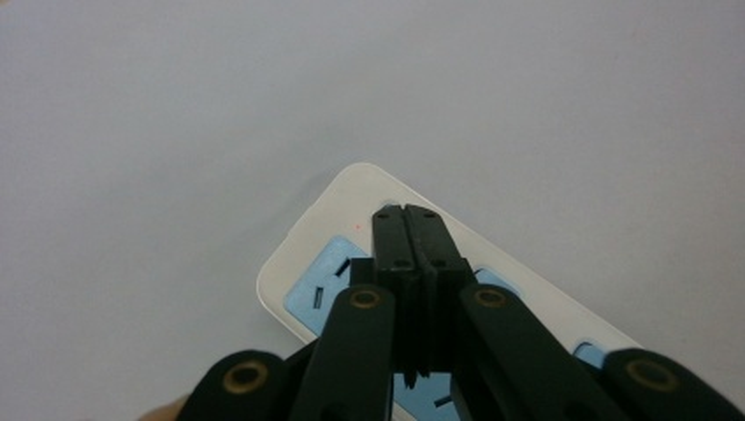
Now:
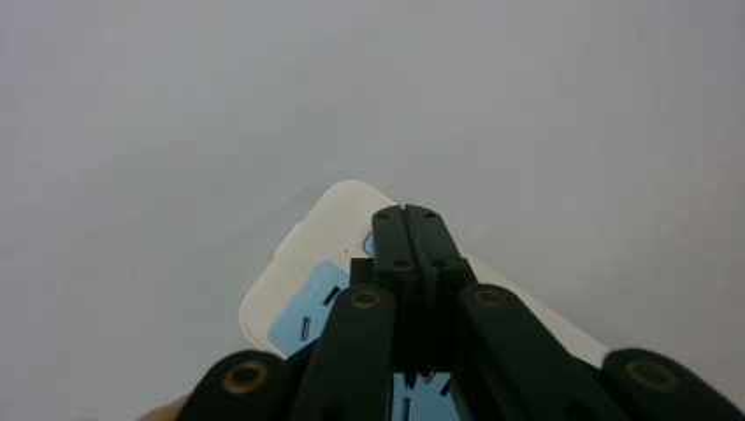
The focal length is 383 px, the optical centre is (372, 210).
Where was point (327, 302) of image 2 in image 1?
[339, 274]
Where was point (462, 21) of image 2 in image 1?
[469, 22]
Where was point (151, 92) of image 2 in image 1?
[174, 84]
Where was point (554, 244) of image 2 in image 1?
[555, 229]
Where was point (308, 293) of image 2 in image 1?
[321, 265]
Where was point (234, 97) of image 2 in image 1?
[252, 89]
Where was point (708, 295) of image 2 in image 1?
[704, 279]
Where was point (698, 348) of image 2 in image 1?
[694, 329]
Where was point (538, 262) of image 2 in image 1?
[540, 245]
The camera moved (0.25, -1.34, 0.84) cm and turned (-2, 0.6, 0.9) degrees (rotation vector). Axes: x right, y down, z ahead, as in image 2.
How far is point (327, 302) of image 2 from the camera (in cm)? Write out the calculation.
In image 1: (339, 274)
Lens distortion: small
Corrected for the turn = (339, 274) rotated by (2, -0.6, -0.9) degrees = (336, 261)
Shift in y = 261 - 302 = -41 px
Pixels from centre = 261 - 210 = 51 px
Depth = (focal length * move down - pixels from centre * move ahead) / shift = (383 * (-1.34) - 51 * 0.84) / (-41) = (-513.22 - 42.84) / (-41) = -556.06 / (-41) = 13.6 cm
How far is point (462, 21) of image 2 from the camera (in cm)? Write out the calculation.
In image 1: (469, 22)
Lens distortion: small
Corrected for the turn = (469, 22) rotated by (2, -0.6, -0.9) degrees = (463, 4)
Shift in y = 4 - 21 = -17 px
Pixels from centre = 4 - 210 = -206 px
Depth = (focal length * move down - pixels from centre * move ahead) / shift = (383 * (-1.34) - (-206) * 0.84) / (-17) = (-513.22 - (-173.04)) / (-17) = -340.18 / (-17) = 20.0 cm
